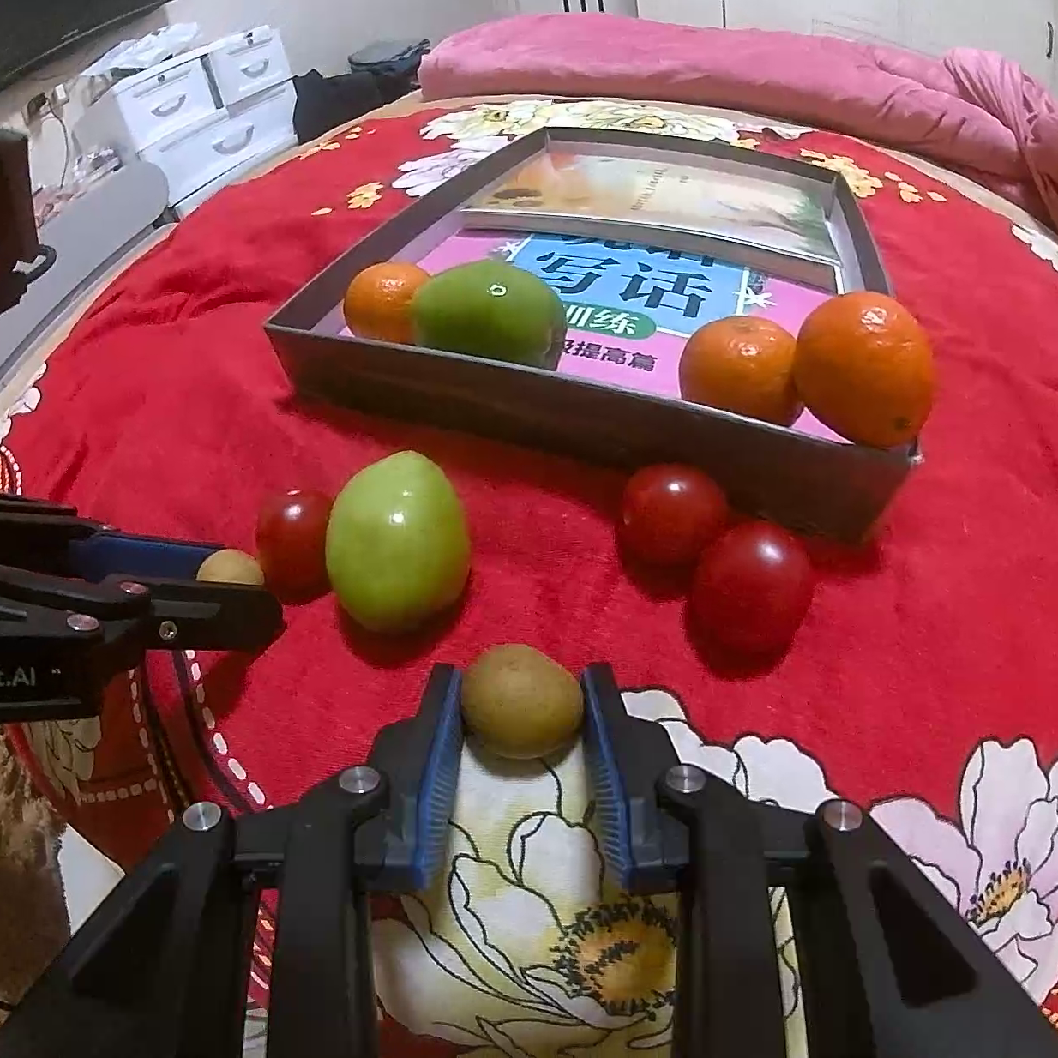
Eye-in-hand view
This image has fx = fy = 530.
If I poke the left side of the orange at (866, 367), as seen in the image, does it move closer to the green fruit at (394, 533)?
no
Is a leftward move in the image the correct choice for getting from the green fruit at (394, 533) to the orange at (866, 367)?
no
